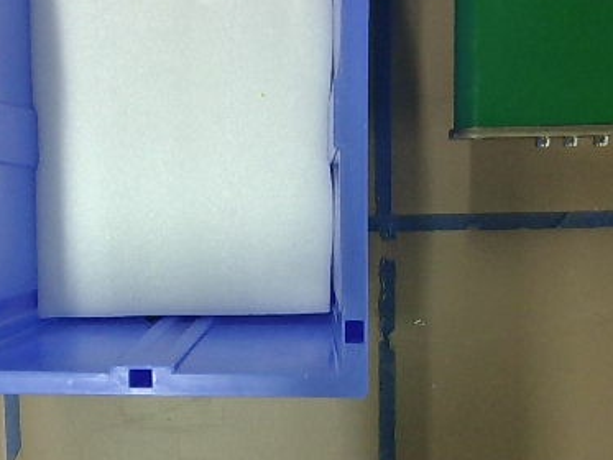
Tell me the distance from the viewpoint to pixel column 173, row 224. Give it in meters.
0.430

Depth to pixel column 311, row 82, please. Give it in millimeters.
427

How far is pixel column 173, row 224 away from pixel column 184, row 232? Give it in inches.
0.3

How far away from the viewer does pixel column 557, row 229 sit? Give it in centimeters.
45.8

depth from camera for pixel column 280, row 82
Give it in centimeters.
42.7

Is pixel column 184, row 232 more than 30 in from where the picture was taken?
no

